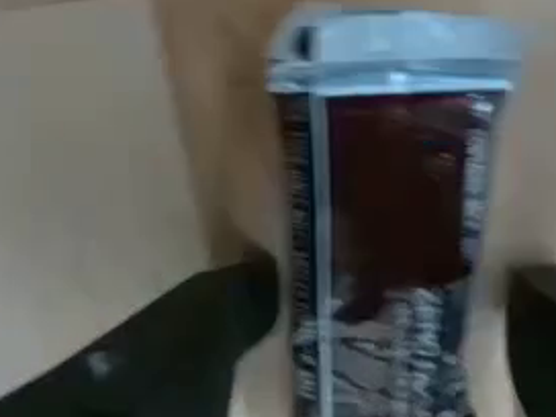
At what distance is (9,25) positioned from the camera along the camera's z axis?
0.083m

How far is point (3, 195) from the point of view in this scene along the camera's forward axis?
9.4 cm

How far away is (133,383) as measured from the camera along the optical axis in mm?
65

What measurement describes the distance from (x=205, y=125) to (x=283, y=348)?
3.8 cm

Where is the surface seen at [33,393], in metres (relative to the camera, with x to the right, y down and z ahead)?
(-0.022, 0.017, 0.064)

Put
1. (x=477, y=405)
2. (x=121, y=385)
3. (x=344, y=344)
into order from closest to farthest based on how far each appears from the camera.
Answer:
(x=121, y=385) → (x=344, y=344) → (x=477, y=405)

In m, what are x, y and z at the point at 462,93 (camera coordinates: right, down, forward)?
(0.021, -0.013, 0.074)

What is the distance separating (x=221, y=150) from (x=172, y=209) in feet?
0.038

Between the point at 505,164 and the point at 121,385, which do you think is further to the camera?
the point at 505,164

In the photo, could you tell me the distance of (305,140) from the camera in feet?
0.251

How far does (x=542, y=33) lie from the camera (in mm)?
81

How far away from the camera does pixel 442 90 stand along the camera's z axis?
74 millimetres

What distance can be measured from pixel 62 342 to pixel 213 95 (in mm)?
47

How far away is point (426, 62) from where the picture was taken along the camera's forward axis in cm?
7.2

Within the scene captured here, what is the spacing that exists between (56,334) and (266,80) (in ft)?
0.170

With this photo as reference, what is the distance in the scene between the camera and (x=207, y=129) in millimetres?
89

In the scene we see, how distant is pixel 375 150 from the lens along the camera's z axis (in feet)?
0.253

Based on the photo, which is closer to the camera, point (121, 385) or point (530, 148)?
point (121, 385)

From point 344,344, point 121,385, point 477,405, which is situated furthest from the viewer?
point 477,405

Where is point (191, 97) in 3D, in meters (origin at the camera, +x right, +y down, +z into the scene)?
(-0.011, -0.014, 0.087)

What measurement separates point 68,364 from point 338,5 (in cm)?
5.1

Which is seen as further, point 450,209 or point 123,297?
point 123,297
